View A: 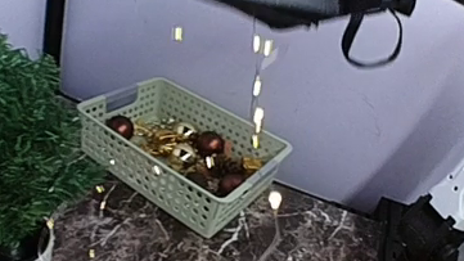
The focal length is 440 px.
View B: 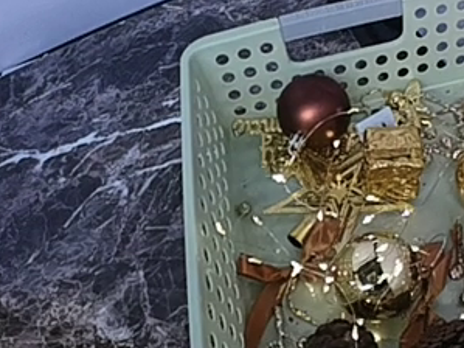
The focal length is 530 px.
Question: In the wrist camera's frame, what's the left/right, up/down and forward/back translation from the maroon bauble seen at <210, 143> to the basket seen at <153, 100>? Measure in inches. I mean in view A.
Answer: Left: 4.2 inches / up: 2.7 inches / forward: 3.1 inches

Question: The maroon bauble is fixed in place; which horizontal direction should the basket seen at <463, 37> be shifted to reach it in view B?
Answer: Left

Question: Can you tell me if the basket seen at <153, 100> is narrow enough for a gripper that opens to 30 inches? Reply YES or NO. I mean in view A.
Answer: YES

